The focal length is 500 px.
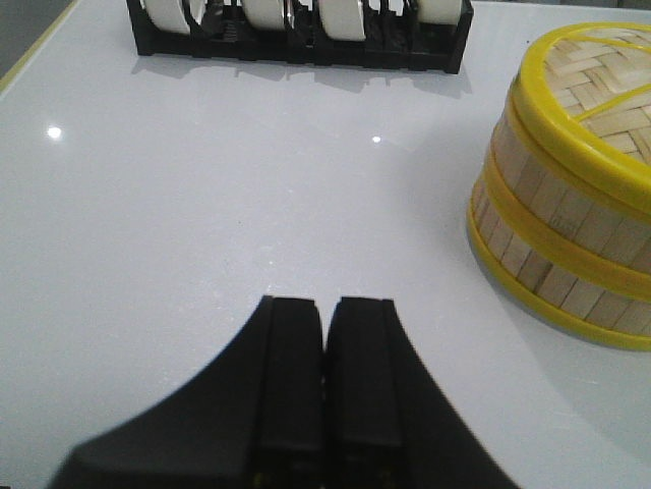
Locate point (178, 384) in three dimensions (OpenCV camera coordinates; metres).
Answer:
(-0.098, 0.107, 0.331)

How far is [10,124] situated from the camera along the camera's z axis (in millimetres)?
516

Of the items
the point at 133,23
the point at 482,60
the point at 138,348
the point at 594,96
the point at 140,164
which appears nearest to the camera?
the point at 594,96

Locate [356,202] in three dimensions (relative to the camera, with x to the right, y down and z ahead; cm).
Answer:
(2.8, -1.8, 46.4)

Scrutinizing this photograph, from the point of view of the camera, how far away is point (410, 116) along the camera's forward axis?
0.566 meters

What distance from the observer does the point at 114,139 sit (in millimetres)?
509

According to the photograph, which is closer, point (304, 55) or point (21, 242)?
point (21, 242)

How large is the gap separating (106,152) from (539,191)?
395mm

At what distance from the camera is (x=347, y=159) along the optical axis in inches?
20.00

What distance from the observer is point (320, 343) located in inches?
3.95

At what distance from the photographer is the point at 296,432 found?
7.6cm

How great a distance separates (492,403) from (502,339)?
5.3 centimetres

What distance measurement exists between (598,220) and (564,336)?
107mm

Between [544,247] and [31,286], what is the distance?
377mm

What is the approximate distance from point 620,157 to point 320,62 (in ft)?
1.363

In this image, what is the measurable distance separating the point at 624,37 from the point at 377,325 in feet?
1.234

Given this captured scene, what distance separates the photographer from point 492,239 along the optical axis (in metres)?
0.399

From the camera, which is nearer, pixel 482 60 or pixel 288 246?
pixel 288 246

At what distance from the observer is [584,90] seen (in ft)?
1.076

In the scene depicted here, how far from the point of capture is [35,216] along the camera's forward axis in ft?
1.407

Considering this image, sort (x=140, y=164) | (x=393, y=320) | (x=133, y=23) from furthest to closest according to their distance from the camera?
(x=133, y=23) → (x=140, y=164) → (x=393, y=320)

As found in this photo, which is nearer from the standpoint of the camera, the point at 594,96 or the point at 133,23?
the point at 594,96

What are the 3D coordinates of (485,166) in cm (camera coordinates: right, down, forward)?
(13.1, -4.6, 41.3)
